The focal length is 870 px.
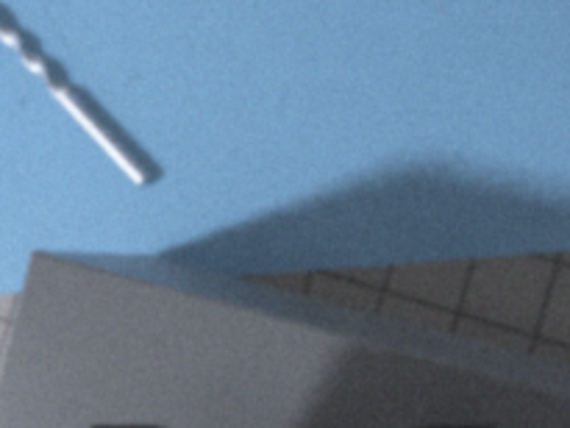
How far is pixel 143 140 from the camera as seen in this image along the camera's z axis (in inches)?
7.41

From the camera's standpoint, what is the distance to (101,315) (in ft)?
0.422

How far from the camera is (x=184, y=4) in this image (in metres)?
0.188

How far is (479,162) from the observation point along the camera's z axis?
175 millimetres

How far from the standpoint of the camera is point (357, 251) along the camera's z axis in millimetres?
179
